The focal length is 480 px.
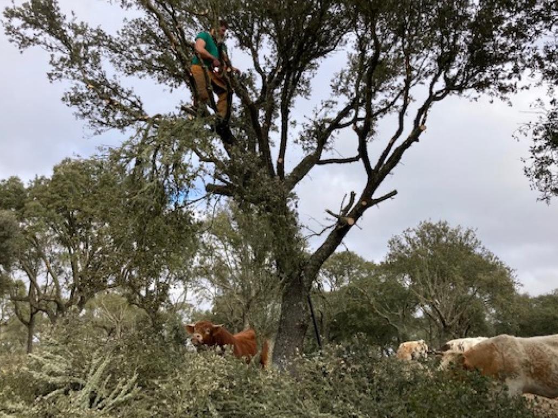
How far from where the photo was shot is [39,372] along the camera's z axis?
6906 mm

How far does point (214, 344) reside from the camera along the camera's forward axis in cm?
924

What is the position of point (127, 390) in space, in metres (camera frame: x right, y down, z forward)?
(-1.99, 2.38, 6.31)

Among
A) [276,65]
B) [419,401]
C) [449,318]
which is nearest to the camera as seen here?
[419,401]

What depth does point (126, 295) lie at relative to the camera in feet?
28.2

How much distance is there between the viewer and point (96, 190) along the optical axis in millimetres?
7923

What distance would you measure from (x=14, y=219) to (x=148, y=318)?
15194mm

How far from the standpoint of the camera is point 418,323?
4197cm

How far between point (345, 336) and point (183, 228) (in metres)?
31.8

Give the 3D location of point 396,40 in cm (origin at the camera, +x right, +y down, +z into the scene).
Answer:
(269, -385, 1088)

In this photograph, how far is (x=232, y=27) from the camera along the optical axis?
433 inches

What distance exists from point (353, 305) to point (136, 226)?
31.7 meters

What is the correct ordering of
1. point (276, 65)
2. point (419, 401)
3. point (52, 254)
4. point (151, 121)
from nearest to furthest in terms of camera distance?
point (419, 401) < point (151, 121) < point (276, 65) < point (52, 254)

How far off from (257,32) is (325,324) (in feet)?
92.4

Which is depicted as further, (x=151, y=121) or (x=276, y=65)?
(x=276, y=65)

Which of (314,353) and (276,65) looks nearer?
(314,353)

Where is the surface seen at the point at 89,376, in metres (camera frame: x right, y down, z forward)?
(-2.50, 2.22, 6.34)

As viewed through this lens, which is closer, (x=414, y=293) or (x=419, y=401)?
(x=419, y=401)

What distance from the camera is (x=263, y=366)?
30.5 ft

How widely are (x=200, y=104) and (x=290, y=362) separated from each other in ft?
16.1

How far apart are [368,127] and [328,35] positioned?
2.35 m

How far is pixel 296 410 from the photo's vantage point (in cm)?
554

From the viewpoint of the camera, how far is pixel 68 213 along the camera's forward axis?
23734mm
